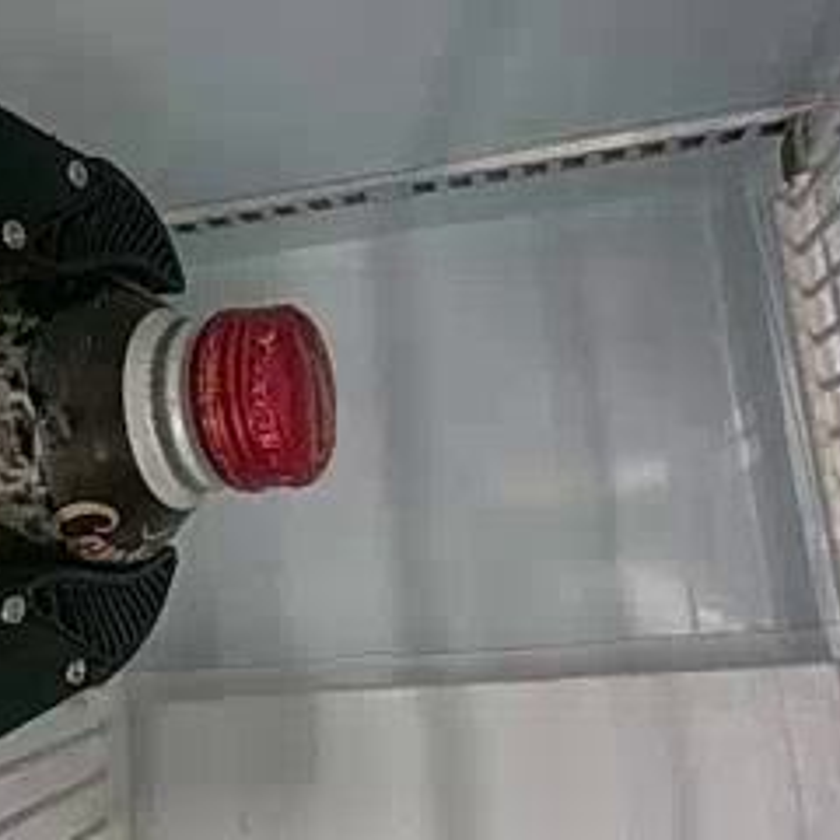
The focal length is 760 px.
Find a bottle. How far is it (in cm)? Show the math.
Pixel: (22, 418)
Opposite edges: (59, 285), (59, 558)
Apparent size = 558 - 285 = 273 px
Real size ≈ 5.1 cm
Depth = focal length * real size / apparent size = 760 * 5.1 / 273 = 14.2 cm
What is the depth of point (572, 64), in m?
0.228
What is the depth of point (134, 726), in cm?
30.3
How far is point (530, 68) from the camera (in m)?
0.227
